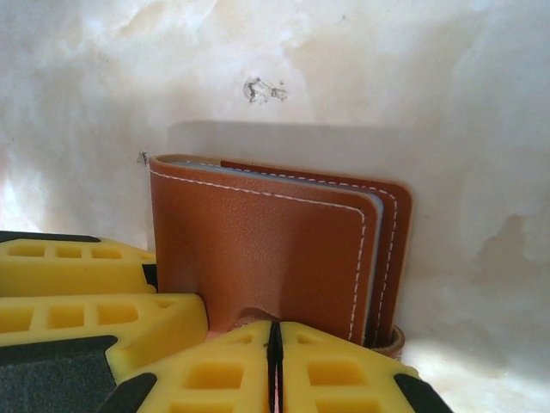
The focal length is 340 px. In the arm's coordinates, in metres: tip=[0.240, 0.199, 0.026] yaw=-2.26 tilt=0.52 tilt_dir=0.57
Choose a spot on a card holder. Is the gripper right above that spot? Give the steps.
Card holder: at (271, 243)
Spot straight below the gripper: (306, 303)
Error right in the picture ≈ -0.002 m
Error up in the picture ≈ 0.027 m
Picture right, in the arm's axes = (cos(yaw), sin(yaw)) = (cos(-2.26), sin(-2.26)) = (-0.636, -0.772)
Picture up, in the arm's axes = (-sin(yaw), cos(yaw)) = (0.772, -0.636)
Move = error right * picture right + error up * picture up = -0.002 * (-0.636, -0.772) + 0.027 * (0.772, -0.636) = (0.022, -0.016) m
New position = tip + move = (0.240, 0.199) + (0.022, -0.016) = (0.262, 0.183) m
Distance to move = sqrt(0.022^2 + (-0.016)^2) = 0.027 m
Lined up (within 0.02 m)? 0.027 >= 0.02, so no
